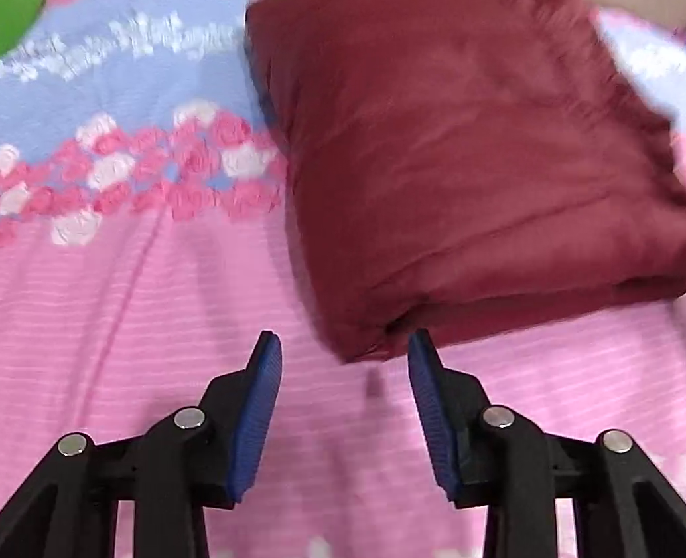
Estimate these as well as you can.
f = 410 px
How far is point (241, 416) from where the picture was taken?
8.2 centimeters
How far into the scene is point (641, 422), counting from the camera?
15.7 centimeters
Between point (65, 408) and point (175, 271), what's closest to the camera?
Point (65, 408)
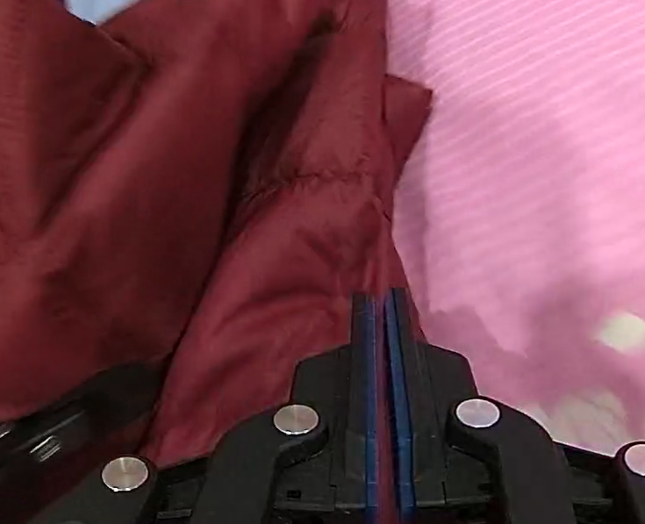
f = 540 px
How far is point (361, 23) from where the picture was taken?
18.0 centimeters
How far into the scene is point (595, 398), counting from the camera?
13.8 centimeters
Between point (3, 498) and point (391, 27), what's closest to the camera?
Point (3, 498)
